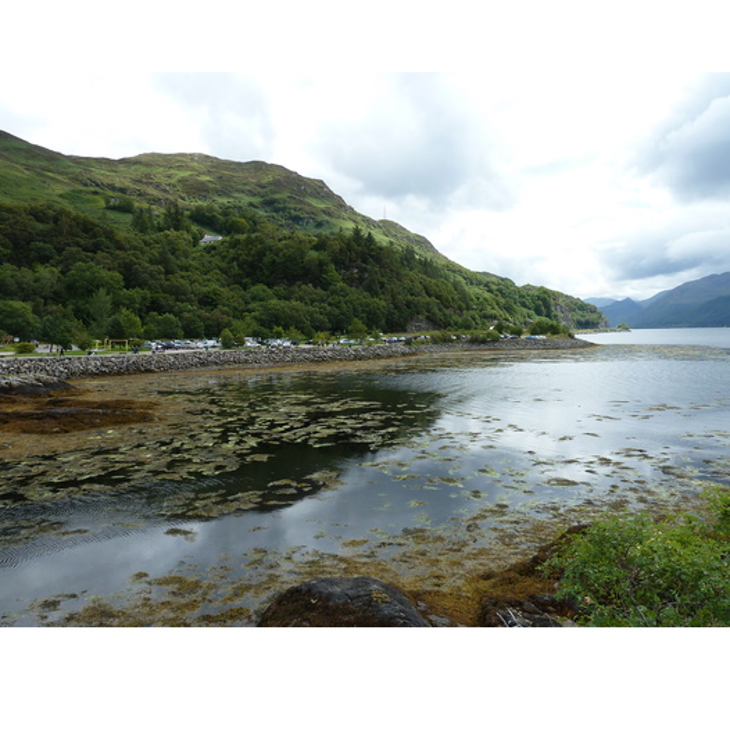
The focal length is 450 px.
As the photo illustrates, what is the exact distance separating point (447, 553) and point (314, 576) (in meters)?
3.46

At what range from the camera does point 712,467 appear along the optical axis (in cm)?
1831

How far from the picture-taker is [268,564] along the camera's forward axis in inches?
412

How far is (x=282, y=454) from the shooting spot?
19.9 meters

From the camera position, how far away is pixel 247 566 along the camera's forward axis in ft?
33.8

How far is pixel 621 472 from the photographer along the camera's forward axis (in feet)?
58.5

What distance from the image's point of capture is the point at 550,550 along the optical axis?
404 inches

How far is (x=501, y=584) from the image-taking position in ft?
30.7

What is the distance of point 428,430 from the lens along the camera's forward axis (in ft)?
83.7

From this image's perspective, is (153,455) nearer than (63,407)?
Yes

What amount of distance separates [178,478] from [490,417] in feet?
67.0

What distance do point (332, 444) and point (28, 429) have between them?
640 inches

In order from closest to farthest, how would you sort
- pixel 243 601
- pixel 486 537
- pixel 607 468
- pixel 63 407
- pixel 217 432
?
pixel 243 601, pixel 486 537, pixel 607 468, pixel 217 432, pixel 63 407

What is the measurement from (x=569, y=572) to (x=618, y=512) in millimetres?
7978

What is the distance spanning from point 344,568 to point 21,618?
20.5 feet

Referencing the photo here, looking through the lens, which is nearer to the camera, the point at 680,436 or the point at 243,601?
the point at 243,601

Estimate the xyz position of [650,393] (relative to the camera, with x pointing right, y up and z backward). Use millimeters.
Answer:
(26080, -2595, -42053)

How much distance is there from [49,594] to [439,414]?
24.7m

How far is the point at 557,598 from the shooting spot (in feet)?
25.0

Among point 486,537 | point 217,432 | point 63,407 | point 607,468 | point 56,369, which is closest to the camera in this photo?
point 486,537

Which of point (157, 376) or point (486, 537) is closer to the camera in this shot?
point (486, 537)

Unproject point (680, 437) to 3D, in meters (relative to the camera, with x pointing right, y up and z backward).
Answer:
(16.14, -3.72, -23.63)

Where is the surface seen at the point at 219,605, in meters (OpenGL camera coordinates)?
(-2.79, -4.61, -8.67)
